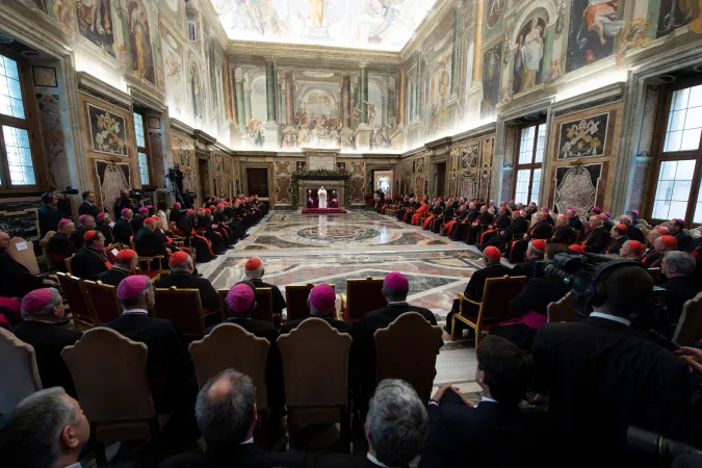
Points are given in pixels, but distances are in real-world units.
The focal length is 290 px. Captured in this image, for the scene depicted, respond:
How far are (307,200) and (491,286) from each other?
17748 millimetres

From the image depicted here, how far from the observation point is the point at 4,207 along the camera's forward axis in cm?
463

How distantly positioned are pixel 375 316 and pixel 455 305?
1.85 metres

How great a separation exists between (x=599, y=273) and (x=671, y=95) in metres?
7.62

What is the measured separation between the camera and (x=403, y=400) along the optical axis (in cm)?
102

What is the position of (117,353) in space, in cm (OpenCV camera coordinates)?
(-139, 71, 174)

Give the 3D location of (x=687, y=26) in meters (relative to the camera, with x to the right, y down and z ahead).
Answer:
(5.81, -3.58, 5.07)

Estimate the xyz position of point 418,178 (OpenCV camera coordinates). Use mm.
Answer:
(4073, -3352, 17703)

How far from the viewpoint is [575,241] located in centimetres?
630

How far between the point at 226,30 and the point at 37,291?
829 inches

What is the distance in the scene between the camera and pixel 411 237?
33.0ft

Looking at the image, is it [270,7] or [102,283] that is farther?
[270,7]

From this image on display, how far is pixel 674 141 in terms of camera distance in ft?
19.3

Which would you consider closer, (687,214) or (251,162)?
(687,214)

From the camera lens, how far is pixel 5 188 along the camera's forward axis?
5012 millimetres

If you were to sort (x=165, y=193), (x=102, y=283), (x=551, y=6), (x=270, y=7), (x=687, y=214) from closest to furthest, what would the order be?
1. (x=102, y=283)
2. (x=687, y=214)
3. (x=551, y=6)
4. (x=165, y=193)
5. (x=270, y=7)

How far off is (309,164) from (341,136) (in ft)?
10.1

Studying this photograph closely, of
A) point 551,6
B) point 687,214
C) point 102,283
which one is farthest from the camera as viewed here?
point 551,6

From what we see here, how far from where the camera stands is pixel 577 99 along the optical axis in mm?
7301

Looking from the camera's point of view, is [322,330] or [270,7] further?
[270,7]

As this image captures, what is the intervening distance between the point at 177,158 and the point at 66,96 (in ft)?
16.0

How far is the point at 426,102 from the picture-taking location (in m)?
16.9

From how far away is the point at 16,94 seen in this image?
210 inches
